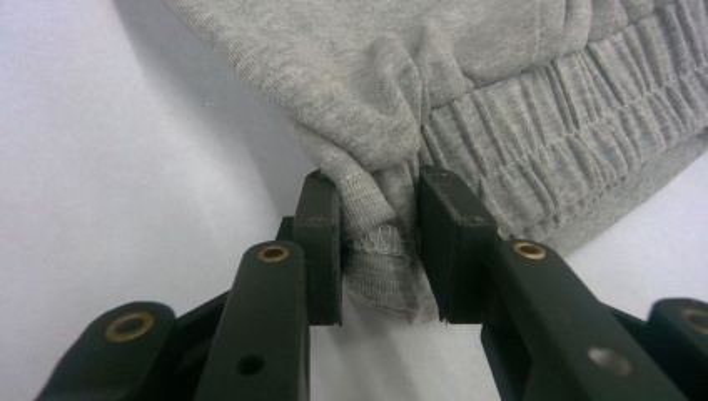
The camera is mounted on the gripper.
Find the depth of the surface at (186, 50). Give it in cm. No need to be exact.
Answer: Approx. 13 cm.
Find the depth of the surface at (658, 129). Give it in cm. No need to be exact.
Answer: Approx. 11 cm.
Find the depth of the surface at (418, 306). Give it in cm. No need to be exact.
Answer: Approx. 9 cm.
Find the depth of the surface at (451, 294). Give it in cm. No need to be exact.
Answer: Approx. 7 cm.
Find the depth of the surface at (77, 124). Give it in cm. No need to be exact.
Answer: Approx. 11 cm.
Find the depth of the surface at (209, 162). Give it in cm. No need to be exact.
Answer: Approx. 12 cm.
